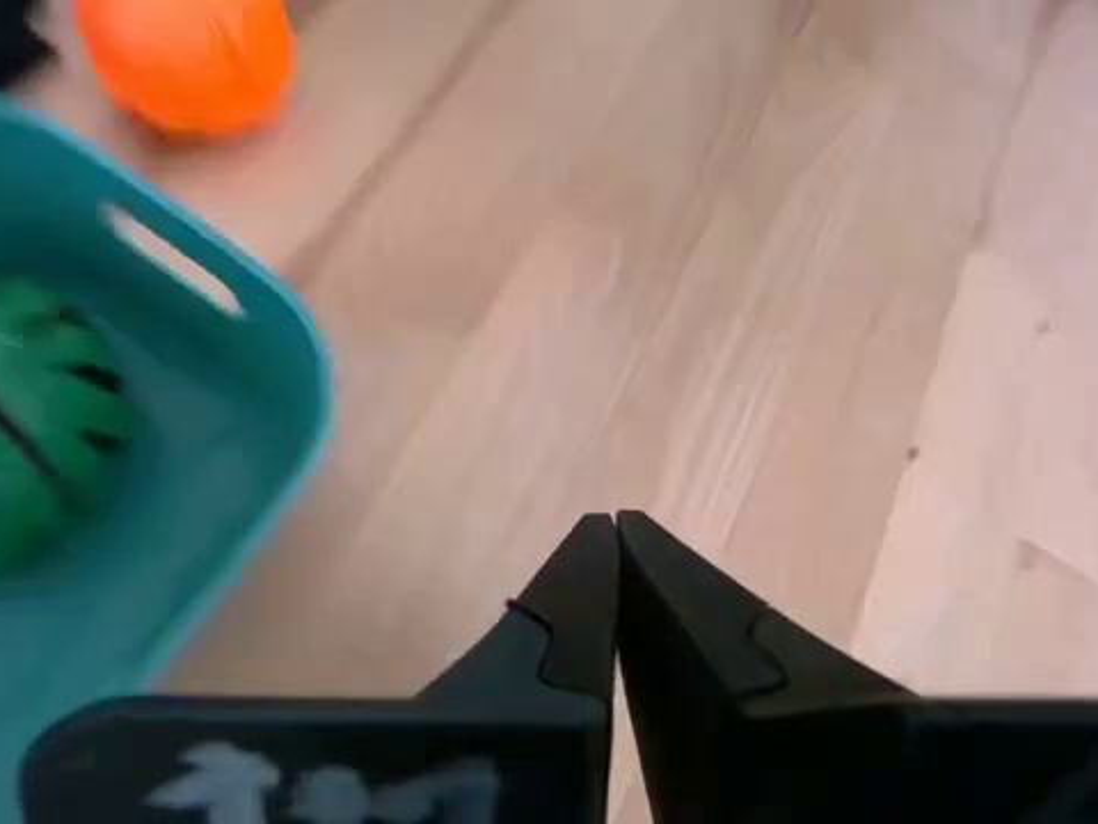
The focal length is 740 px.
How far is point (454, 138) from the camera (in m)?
0.226
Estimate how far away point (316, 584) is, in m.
0.182
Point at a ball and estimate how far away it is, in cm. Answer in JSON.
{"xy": [193, 58], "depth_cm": 18.4}
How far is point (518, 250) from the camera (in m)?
0.221
